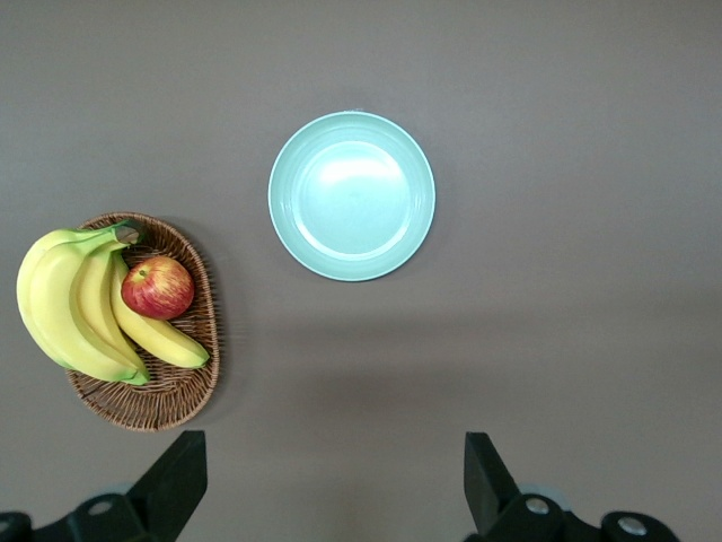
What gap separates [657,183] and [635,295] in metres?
0.136

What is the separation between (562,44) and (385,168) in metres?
0.249

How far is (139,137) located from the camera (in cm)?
54.3

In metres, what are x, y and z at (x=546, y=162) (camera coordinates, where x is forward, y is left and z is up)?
(0.522, -0.218, 0.136)

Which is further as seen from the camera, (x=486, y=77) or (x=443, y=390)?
(x=443, y=390)

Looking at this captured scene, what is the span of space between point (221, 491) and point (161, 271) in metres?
0.320

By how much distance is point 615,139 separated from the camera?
51.4 centimetres

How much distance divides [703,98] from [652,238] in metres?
0.167

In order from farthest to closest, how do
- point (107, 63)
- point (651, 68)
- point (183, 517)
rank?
point (107, 63) → point (651, 68) → point (183, 517)

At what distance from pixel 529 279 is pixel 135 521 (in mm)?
513

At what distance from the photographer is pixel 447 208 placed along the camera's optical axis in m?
0.535

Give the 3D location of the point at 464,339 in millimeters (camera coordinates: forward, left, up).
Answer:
(555, -126, -80)

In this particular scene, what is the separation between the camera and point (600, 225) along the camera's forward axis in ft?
1.732

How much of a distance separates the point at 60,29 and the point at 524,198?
1.978ft

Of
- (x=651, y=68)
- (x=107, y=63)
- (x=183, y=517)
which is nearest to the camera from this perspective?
(x=183, y=517)

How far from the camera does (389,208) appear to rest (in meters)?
0.533

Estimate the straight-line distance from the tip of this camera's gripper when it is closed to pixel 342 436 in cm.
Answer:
44.3

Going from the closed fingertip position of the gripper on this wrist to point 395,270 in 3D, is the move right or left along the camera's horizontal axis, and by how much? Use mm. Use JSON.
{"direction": "right", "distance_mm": 49}

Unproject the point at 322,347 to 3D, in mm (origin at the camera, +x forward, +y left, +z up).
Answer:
(566, 55, -92)

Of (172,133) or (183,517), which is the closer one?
(183,517)

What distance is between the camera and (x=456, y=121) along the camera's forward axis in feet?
1.710

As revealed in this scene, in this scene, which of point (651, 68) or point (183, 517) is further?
point (651, 68)

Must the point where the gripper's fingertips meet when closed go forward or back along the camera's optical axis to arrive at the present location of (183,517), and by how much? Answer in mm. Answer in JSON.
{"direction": "back", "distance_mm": 32}

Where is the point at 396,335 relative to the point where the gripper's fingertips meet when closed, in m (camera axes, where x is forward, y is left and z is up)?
(0.395, -0.051, -0.014)

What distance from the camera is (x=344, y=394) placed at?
573 mm

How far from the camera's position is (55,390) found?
1.952 ft

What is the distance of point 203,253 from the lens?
55.9 cm
